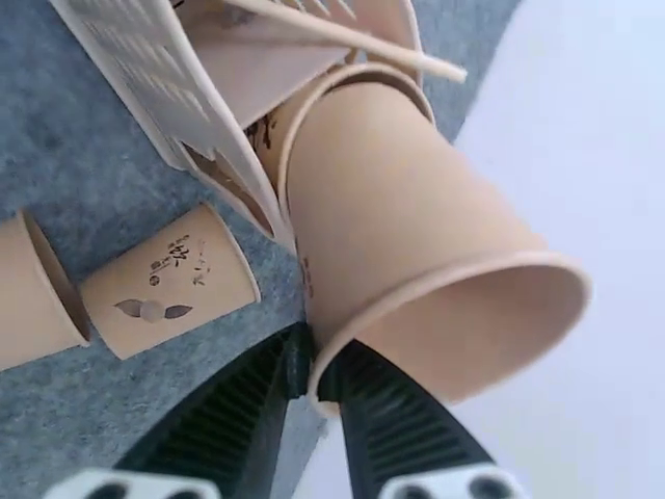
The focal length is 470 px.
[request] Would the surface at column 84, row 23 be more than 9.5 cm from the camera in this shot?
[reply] yes
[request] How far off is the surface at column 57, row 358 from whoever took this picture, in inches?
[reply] I'd estimate 12.2 in.
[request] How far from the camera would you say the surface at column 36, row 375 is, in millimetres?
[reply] About 306 mm.
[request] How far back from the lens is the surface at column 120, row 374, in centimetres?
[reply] I'd estimate 35.2 cm.
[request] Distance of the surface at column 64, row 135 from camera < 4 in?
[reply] no
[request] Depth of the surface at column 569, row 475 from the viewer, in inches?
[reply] About 14.2 in.
